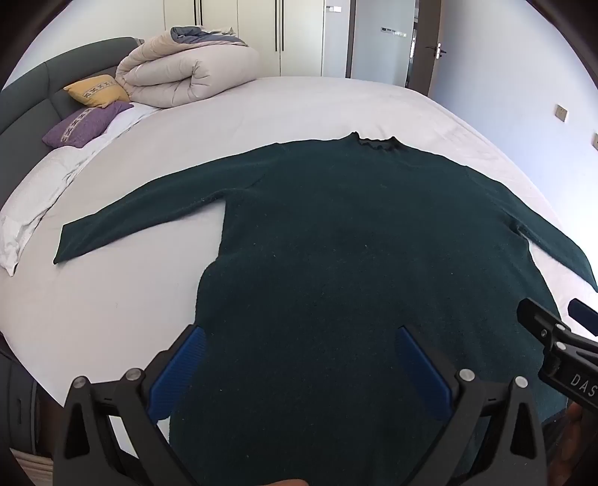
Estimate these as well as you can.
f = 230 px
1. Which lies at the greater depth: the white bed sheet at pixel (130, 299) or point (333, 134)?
Point (333, 134)
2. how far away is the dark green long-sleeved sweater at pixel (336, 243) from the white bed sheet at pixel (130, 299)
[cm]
20.2 cm
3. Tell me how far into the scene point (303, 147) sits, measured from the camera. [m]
0.316 m
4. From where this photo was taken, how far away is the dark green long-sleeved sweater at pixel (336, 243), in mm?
201 mm
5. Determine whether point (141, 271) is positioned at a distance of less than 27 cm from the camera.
Yes
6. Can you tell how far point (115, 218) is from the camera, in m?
0.232 m
